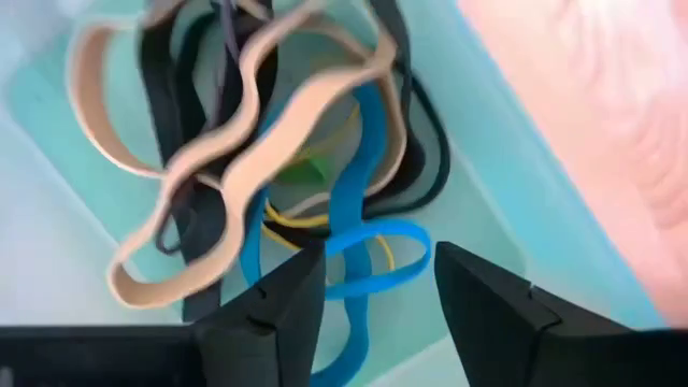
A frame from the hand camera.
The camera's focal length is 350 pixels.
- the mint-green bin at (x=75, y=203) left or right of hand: left
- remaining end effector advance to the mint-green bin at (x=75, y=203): 6.6 cm
